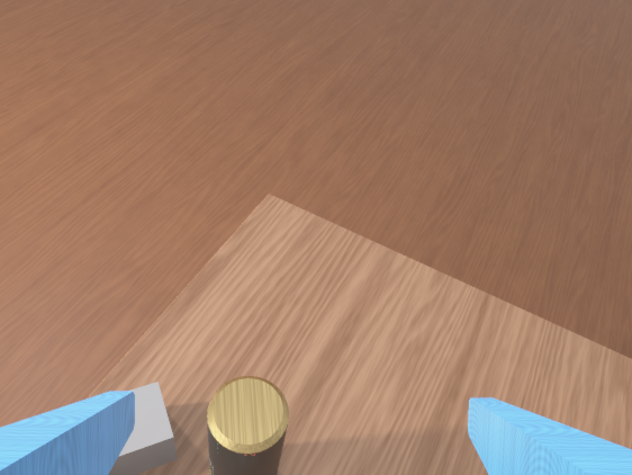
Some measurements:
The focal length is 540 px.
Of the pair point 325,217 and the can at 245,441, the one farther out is point 325,217.
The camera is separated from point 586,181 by 208 cm.
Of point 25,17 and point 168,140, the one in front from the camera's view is point 168,140.
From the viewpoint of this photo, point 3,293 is 143 cm away.
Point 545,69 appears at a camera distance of 264 cm.
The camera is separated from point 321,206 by 180 cm.
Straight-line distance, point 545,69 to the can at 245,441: 274 cm.
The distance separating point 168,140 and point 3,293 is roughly 77 cm.
